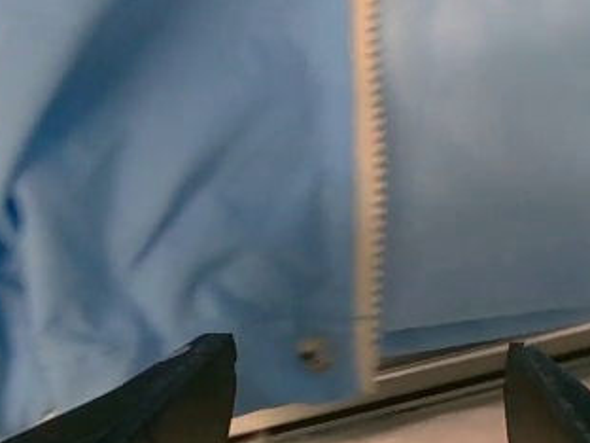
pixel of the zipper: <365, 97>
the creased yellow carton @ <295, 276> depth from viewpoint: Creased yellow carton not found.
